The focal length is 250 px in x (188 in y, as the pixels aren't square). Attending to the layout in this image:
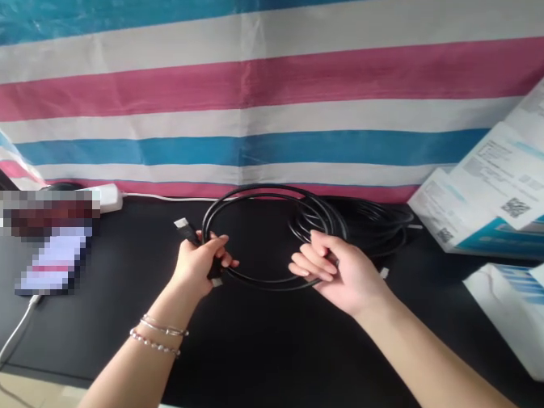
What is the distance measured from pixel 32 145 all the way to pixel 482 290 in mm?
741

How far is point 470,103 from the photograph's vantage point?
397 mm

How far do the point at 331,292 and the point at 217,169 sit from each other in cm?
30.4

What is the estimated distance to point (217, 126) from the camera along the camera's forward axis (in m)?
0.375

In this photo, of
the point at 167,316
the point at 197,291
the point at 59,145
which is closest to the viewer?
the point at 167,316

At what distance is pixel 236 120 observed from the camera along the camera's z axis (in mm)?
373

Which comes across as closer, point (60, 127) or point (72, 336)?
point (72, 336)

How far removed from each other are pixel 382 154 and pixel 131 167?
0.442 metres

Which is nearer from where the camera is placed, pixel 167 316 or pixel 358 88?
pixel 167 316

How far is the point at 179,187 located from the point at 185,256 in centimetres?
25.1

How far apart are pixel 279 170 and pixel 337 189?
11.7cm

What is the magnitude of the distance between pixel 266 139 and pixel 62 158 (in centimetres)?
40.1

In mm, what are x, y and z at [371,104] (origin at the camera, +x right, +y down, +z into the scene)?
(124, -176, 388)

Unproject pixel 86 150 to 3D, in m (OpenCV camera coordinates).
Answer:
(-0.343, -0.136, 0.395)

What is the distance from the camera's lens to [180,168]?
1.499ft

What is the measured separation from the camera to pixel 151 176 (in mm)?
470

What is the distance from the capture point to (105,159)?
0.418 metres

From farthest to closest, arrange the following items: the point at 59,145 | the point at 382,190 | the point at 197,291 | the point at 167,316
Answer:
the point at 382,190 > the point at 59,145 > the point at 197,291 > the point at 167,316

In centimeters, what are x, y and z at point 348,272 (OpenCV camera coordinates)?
(6.9, 8.8, 29.1)

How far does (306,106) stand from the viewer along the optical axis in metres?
0.381

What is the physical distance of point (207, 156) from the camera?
0.433 meters

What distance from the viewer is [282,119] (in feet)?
1.280

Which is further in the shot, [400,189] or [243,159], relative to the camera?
[400,189]
